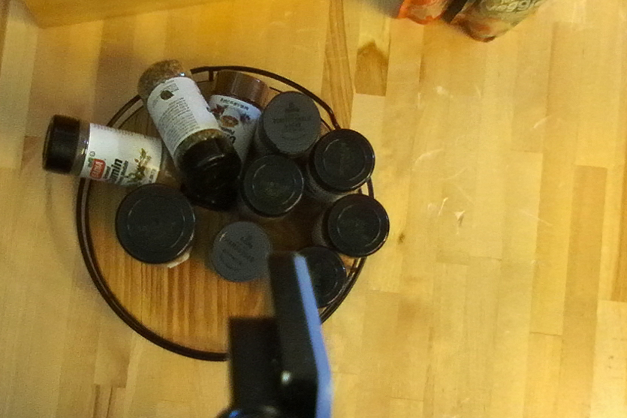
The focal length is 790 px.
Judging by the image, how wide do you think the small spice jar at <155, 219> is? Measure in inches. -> 2.1 in
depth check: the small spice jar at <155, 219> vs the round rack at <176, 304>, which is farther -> The round rack
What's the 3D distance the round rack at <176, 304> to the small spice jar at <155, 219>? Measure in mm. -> 150 mm
